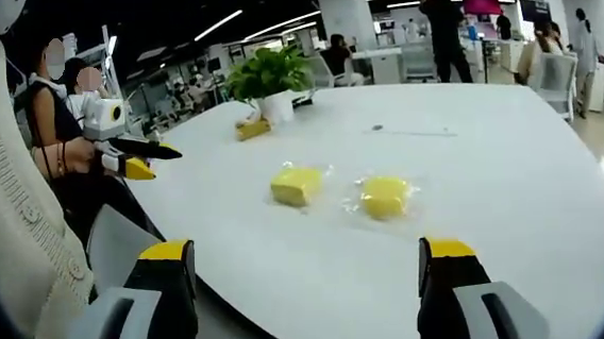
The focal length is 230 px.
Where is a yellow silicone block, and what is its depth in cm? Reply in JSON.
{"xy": [295, 185], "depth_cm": 42.5}
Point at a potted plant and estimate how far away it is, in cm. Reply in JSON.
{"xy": [264, 79], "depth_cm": 80.3}
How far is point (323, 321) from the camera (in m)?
0.20
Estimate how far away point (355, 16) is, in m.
4.75
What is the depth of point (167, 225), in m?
0.45
